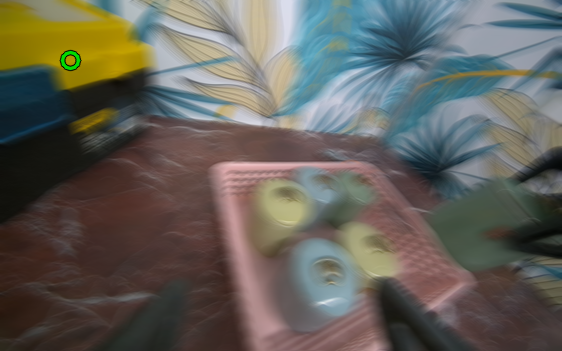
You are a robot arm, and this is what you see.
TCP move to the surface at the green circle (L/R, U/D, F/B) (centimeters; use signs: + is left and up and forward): (23.2, 9.5, 18.4)
